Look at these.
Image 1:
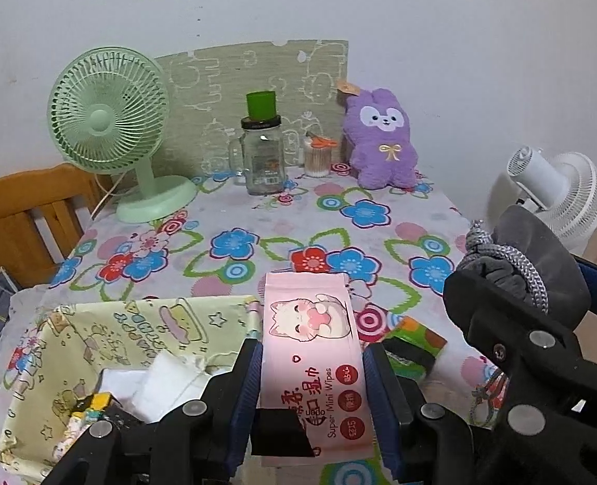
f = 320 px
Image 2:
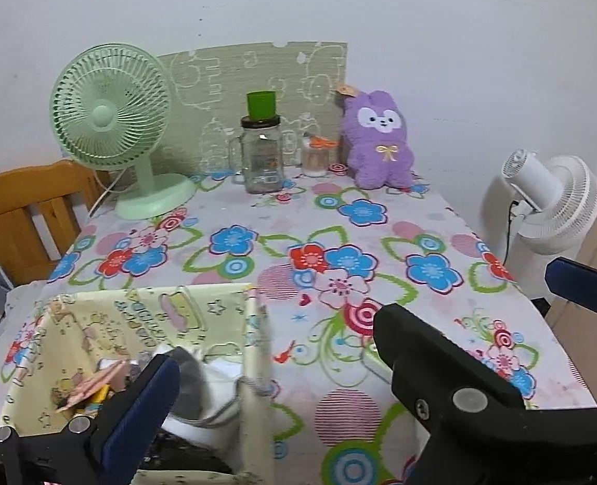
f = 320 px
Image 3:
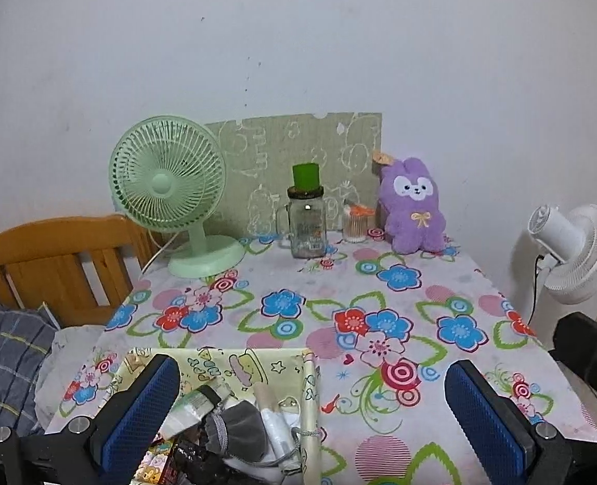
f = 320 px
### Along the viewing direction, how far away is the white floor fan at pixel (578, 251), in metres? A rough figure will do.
about 0.59 m

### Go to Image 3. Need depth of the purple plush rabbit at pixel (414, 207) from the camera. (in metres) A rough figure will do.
about 0.64 m

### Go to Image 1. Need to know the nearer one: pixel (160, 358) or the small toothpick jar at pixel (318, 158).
pixel (160, 358)

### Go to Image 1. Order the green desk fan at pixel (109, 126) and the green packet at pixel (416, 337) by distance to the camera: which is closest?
the green packet

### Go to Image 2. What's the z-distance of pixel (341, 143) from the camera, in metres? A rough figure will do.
about 0.71 m

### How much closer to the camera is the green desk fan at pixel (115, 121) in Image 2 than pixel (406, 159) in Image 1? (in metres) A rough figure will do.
0.18 m

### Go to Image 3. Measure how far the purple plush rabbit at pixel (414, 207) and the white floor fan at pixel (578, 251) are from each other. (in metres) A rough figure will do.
about 0.48 m

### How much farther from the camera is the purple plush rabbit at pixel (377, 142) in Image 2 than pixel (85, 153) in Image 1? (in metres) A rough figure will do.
0.17 m

